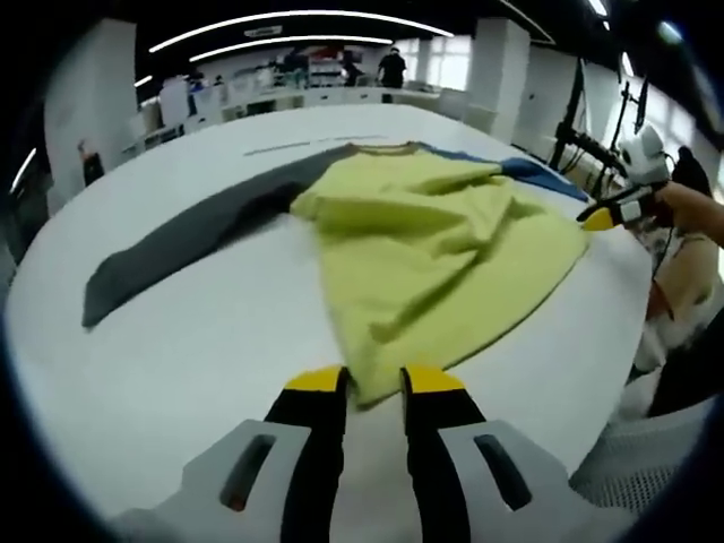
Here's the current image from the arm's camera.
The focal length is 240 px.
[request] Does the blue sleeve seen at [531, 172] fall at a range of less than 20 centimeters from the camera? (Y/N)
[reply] N
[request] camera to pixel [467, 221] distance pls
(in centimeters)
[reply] about 20 centimeters
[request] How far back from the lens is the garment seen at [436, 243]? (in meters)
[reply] about 0.19 meters
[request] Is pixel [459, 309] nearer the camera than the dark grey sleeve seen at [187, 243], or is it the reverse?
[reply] pixel [459, 309]
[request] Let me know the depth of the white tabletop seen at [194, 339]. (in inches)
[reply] about 5 inches
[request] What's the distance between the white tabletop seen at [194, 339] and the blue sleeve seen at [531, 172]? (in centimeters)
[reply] about 57 centimeters
